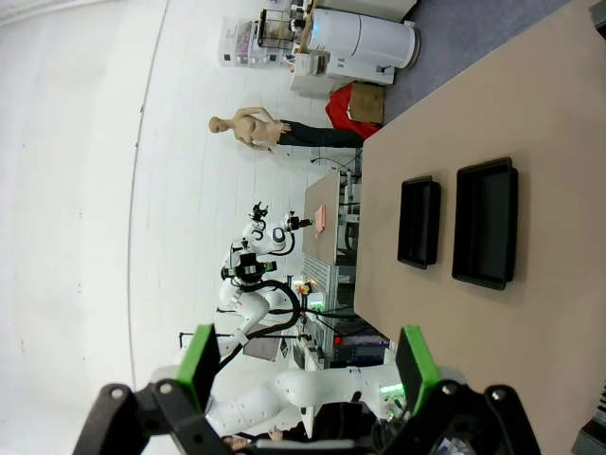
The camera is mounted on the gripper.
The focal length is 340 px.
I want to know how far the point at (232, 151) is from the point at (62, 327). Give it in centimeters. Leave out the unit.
291.4

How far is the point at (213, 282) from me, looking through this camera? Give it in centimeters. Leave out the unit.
356.7

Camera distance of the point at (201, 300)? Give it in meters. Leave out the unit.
3.539

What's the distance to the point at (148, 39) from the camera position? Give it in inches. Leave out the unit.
129.2

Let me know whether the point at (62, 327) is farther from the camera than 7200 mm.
Nope.

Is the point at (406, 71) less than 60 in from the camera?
Nope.

